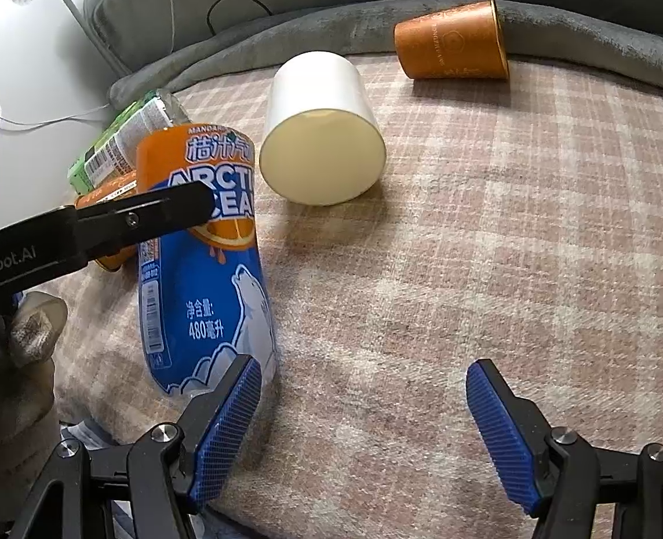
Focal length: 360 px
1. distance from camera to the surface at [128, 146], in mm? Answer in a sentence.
The z-distance from the camera to the surface at [128, 146] is 254 mm.
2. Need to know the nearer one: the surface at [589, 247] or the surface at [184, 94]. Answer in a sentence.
The nearer to the camera, of the surface at [589, 247] and the surface at [184, 94], is the surface at [589, 247].
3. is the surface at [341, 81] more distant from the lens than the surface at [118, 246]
yes
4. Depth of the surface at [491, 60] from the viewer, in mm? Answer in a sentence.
The image puts the surface at [491, 60] at a depth of 207 mm.
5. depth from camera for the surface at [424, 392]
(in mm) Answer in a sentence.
The distance between the lens and the surface at [424, 392] is 152 mm.
